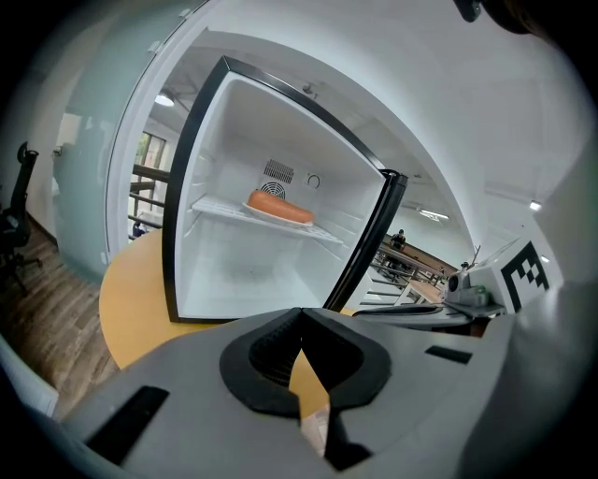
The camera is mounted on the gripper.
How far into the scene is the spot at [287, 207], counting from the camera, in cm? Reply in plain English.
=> In camera coordinates, the spot at [287, 207] has a depth of 28.7 centimetres.
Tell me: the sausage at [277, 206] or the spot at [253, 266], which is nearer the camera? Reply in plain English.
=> When the sausage at [277, 206] and the spot at [253, 266] are compared by distance to the camera, the closer is the sausage at [277, 206].
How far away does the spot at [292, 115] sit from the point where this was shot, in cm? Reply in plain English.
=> The depth of the spot at [292, 115] is 18.4 centimetres.
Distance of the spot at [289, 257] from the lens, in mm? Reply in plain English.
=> Looking through the camera, the spot at [289, 257] is about 522 millimetres away.
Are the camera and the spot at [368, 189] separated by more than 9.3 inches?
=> yes
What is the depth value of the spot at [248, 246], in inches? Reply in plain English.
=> The camera sees the spot at [248, 246] at a depth of 17.0 inches.
